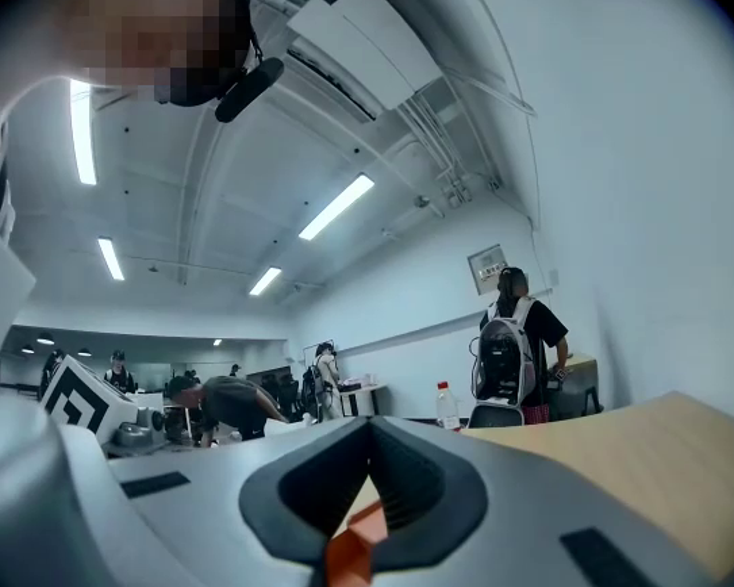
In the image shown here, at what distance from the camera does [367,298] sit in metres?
3.651

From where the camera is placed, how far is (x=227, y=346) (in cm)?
463.6

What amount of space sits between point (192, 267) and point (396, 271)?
3656 mm

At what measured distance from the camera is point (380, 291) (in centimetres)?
346.8

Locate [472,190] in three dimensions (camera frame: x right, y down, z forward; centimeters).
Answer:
(145.4, -147.1, 254.9)

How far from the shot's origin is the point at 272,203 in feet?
8.926

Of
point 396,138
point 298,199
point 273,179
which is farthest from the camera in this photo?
point 298,199

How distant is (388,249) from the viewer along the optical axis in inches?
136.32

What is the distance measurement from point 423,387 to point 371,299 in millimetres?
1705

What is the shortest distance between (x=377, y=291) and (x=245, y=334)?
350.4cm

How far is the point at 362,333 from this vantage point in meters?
3.621

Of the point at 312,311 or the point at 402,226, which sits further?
the point at 312,311

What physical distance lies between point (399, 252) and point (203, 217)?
3.014 meters

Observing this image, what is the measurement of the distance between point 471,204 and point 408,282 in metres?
1.454

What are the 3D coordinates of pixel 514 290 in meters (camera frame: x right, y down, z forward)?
(0.871, -0.037, 1.060)

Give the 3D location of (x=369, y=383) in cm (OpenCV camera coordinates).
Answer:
(4.4, 149.7, 319.7)

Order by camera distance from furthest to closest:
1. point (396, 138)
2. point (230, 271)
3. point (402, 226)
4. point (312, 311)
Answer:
point (312, 311), point (230, 271), point (402, 226), point (396, 138)

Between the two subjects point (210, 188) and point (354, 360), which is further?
point (354, 360)

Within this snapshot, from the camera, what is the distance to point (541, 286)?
194.2 cm

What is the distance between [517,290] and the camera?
1.056m

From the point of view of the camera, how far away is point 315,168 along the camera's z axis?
235.4 cm

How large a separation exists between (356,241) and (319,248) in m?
0.699

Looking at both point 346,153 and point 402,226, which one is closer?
point 346,153
